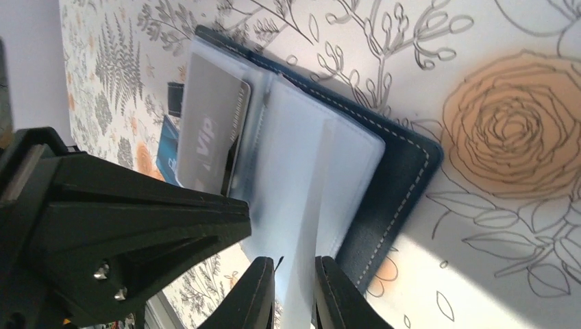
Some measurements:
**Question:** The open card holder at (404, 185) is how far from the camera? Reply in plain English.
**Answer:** About 9.6cm.

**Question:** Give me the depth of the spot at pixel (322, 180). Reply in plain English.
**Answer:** The camera is 11.2cm from the spot at pixel (322, 180).

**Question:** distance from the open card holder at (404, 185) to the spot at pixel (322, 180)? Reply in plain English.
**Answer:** Close to 3.0cm.

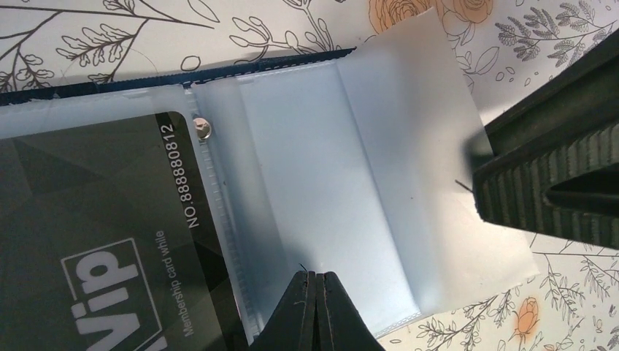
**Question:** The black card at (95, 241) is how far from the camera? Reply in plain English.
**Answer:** About 7.3cm.

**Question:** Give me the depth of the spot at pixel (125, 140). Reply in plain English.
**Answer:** The camera is 7.5cm from the spot at pixel (125, 140).

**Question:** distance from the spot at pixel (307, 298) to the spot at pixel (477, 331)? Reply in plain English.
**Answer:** Close to 11.9cm.

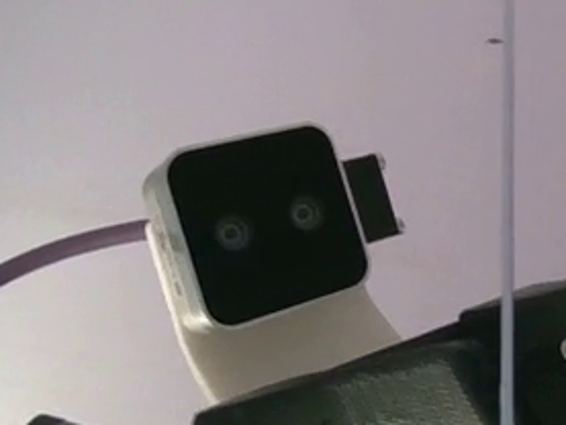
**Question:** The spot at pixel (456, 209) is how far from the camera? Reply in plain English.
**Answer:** About 71.4cm.

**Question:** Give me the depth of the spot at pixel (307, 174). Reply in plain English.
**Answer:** The camera is 21.2cm from the spot at pixel (307, 174).

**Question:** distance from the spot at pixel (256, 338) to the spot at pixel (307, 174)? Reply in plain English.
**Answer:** Close to 4.0cm.

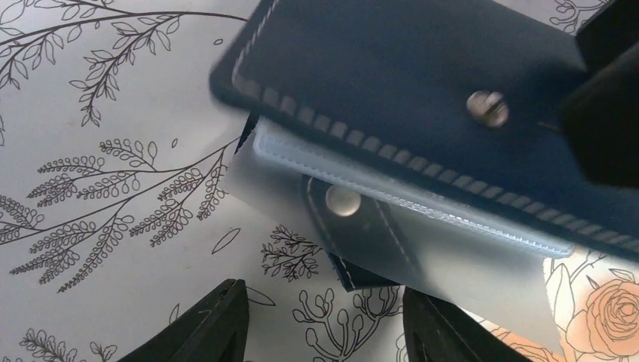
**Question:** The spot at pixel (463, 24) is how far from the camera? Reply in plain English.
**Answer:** About 8.5cm.

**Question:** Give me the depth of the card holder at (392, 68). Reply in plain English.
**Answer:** The camera is 6.5cm from the card holder at (392, 68).

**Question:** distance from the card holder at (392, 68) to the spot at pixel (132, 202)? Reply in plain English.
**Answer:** Close to 8.2cm.

